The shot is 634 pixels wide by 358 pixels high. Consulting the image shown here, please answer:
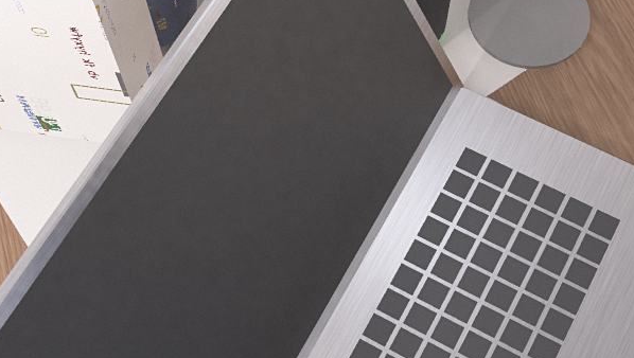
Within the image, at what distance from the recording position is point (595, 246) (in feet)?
2.172

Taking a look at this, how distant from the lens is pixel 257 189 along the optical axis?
0.574 meters

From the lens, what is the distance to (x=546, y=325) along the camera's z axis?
2.103ft

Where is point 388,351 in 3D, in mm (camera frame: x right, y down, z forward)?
(44, 107, 637)

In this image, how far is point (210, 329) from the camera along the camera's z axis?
56.6 cm

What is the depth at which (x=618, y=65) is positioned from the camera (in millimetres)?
732

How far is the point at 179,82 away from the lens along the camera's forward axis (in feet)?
1.695

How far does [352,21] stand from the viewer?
0.611m

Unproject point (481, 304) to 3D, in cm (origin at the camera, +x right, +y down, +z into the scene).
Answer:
(10.4, 7.9, 64.8)

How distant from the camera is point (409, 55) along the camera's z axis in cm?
66.0

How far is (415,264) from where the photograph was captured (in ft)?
2.162

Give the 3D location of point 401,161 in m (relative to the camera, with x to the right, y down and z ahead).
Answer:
(0.056, -0.012, 0.673)
